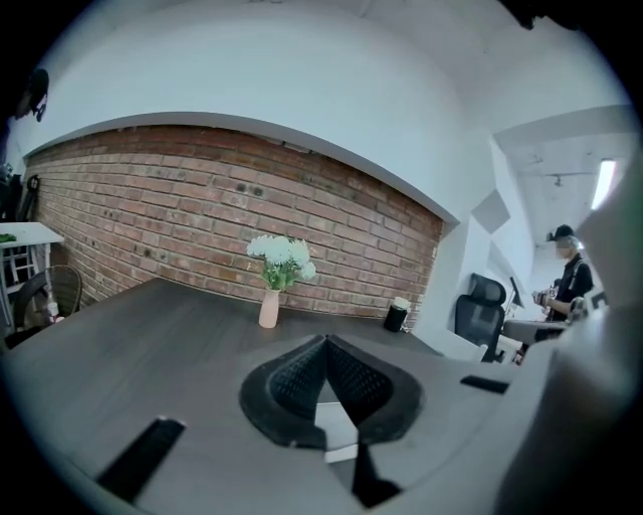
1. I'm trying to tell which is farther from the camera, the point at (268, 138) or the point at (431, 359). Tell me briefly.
I'd go with the point at (268, 138).
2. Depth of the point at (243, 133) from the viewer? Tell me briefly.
About 49.3 cm.
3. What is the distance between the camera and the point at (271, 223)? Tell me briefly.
The depth is 58.2 cm.
